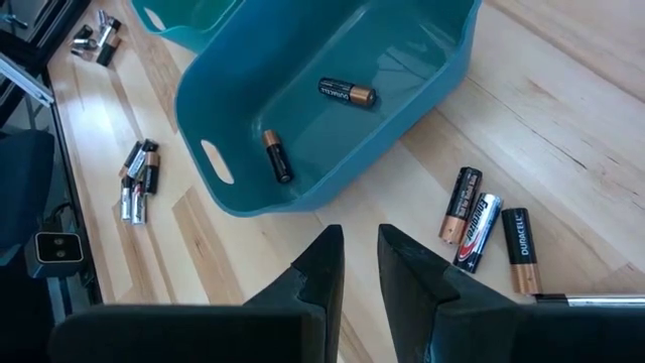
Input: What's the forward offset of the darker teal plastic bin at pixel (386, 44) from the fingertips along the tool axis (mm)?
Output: About 194 mm along the axis.
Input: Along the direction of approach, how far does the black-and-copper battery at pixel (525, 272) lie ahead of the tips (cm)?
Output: The black-and-copper battery at pixel (525, 272) is 5.9 cm ahead.
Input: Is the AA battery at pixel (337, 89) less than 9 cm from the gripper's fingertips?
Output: no
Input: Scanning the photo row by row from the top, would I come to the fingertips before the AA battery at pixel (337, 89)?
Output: No.
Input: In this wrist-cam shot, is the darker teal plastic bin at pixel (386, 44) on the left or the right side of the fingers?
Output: Right for the darker teal plastic bin at pixel (386, 44).
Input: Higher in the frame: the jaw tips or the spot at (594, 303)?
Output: In the frame, the jaw tips appear higher than the spot at (594, 303).
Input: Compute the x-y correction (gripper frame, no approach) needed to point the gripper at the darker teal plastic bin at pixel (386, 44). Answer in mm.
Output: Aligning the claw with the darker teal plastic bin at pixel (386, 44) in gripper coordinates takes 37 mm to the right and 69 mm up.
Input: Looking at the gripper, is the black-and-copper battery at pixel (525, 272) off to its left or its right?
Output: Right, I think.
